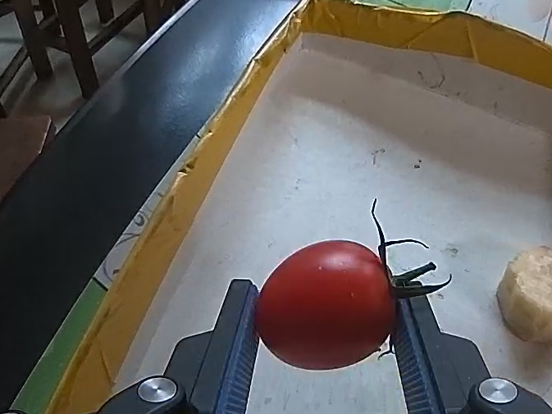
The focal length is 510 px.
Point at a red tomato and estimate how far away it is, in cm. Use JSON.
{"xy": [327, 309], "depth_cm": 10.4}
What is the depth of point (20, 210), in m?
0.18
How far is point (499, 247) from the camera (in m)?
0.18
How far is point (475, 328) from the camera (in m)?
0.17
